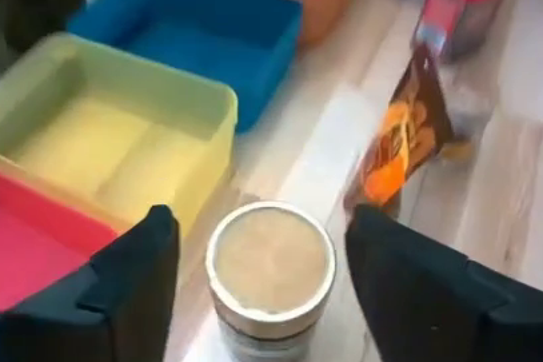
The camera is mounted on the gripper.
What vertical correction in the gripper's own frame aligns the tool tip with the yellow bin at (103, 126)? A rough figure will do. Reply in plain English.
For the arm to point straight at the yellow bin at (103, 126), its up/down shift in the end effector's frame is 6 centimetres down.
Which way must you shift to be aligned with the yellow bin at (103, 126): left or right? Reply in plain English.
Confirmed: left.
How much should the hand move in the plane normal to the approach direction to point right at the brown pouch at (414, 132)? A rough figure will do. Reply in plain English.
The alignment correction needed for the brown pouch at (414, 132) in the gripper's frame is 10 centimetres to the right and 2 centimetres down.
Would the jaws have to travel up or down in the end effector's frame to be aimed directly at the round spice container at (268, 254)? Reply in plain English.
To aim directly at the round spice container at (268, 254), the end effector must shift, in its own frame, down.
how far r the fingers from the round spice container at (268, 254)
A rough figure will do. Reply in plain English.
The round spice container at (268, 254) is 10 centimetres away.
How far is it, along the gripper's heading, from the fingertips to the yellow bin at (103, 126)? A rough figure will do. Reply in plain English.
30 centimetres or so.
